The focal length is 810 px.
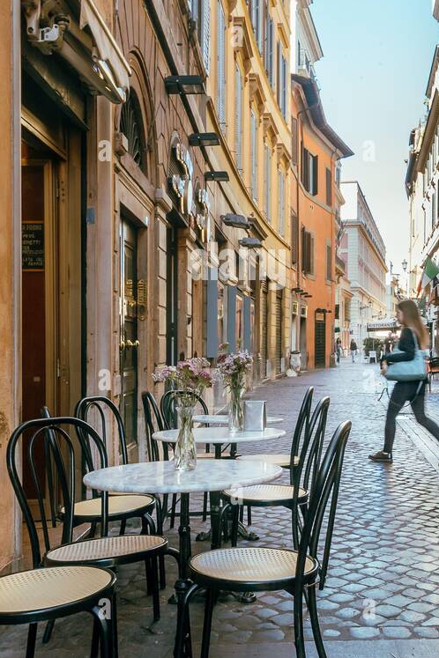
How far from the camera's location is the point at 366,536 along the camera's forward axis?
5.22 m

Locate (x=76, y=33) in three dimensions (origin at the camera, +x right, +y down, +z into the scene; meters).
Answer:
(-0.84, -1.75, 4.74)

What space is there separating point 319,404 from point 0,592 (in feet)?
6.63

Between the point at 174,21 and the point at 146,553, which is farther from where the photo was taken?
the point at 174,21

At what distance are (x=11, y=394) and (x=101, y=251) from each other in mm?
2227

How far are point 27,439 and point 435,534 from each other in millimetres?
2693

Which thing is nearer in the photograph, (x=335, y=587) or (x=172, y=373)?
(x=172, y=373)

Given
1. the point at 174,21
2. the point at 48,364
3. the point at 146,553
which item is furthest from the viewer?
the point at 174,21

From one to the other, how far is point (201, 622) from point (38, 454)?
268 cm

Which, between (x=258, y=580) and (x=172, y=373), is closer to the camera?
(x=258, y=580)

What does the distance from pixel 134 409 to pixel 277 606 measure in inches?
154

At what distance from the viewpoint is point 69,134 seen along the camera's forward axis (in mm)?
5897

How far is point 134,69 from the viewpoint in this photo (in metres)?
7.36

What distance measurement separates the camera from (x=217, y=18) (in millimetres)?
13864

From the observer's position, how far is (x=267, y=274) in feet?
75.4

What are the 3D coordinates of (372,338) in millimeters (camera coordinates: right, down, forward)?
(9927, 613, 52195)

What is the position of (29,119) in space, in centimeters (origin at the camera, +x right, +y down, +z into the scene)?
(-119, -132, 507)

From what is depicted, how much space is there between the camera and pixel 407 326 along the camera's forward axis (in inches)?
311

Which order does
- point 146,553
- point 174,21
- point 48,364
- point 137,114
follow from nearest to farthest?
1. point 146,553
2. point 48,364
3. point 137,114
4. point 174,21

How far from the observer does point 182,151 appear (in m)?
10.2

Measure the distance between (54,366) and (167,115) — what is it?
439 centimetres

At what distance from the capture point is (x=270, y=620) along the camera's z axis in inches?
148

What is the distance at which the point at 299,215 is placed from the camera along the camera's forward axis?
31.6 m
